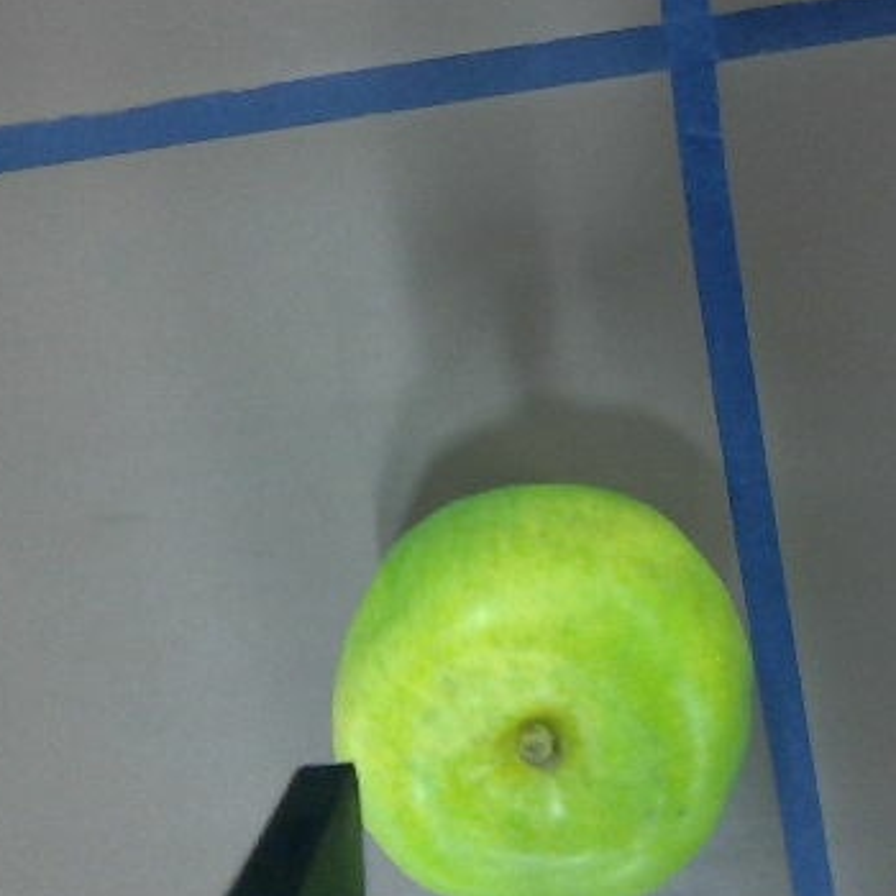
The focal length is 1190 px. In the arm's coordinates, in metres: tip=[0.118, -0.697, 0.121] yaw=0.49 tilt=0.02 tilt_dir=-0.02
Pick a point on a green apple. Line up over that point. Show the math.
Green apple: at (546, 692)
Where the gripper would land: (689, 637)
Gap right in the picture ~ -0.027 m
Gap up in the picture ~ -0.007 m
Picture right, in the arm's axes = (cos(yaw), sin(yaw)) = (cos(0.49), sin(0.49)) = (0.882, 0.471)
Picture up, in the arm's axes = (-sin(yaw), cos(yaw)) = (-0.471, 0.882)
Move = gap right * picture right + gap up * picture up = -0.027 * (0.882, 0.471) + (-0.007) * (-0.471, 0.882) = (-0.021, -0.019) m
Goal = tip + move = (0.118, -0.697) + (-0.021, -0.019) = (0.097, -0.716) m
Distance to move = sqrt((-0.021)**2 + (-0.019)**2) = 0.028 m
Lined up already (within 0.02 m)? 0.028 >= 0.02, so no
